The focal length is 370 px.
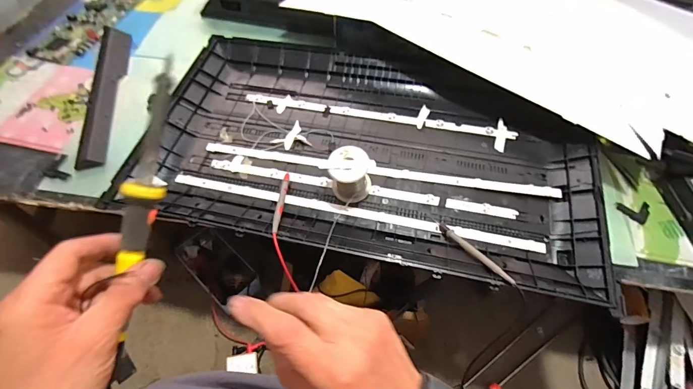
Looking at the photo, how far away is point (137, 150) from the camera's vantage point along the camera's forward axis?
616 mm

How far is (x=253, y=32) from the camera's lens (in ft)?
2.754

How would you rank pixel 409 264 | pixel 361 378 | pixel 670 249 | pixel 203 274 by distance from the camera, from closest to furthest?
pixel 361 378 → pixel 409 264 → pixel 670 249 → pixel 203 274

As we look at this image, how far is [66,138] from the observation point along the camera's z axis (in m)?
0.657

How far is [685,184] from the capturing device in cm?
57.0

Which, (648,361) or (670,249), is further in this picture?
(648,361)

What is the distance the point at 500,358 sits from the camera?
2.415 ft

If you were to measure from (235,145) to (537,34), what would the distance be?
0.589 metres

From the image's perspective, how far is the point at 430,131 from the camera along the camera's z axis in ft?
2.131

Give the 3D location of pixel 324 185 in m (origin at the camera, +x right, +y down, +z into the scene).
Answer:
(-0.036, -0.015, 0.601)

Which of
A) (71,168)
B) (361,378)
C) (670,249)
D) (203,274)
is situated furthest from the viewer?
(203,274)

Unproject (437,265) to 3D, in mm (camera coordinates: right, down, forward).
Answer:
(120, 94, 490)

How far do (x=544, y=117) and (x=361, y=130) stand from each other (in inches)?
12.11

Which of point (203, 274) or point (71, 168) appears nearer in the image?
point (71, 168)

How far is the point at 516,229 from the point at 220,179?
0.470 metres

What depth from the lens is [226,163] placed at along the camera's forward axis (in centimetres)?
62.9

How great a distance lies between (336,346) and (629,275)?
52.3cm

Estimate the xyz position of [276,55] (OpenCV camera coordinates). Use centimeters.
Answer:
(-14.0, -27.7, 73.6)

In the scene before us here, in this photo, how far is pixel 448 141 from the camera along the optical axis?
63.8 centimetres

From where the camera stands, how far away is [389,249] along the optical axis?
0.516 metres

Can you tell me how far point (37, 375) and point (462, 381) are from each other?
68.5 centimetres

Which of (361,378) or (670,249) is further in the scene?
(670,249)

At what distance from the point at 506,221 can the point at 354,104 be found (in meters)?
0.334
